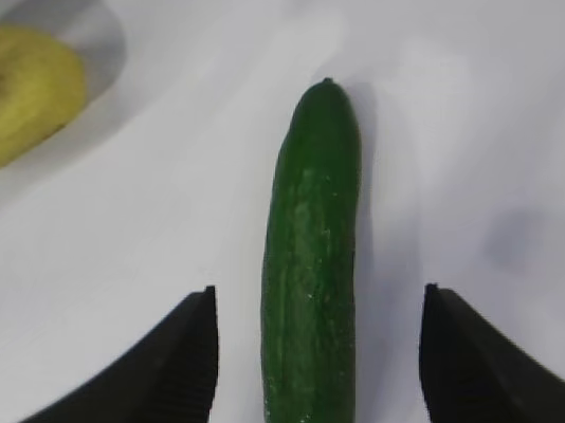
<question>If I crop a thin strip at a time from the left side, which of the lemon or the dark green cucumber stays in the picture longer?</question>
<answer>the dark green cucumber</answer>
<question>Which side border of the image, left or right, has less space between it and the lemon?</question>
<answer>left</answer>
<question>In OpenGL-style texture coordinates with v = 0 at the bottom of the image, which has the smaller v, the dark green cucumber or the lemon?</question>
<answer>the dark green cucumber</answer>
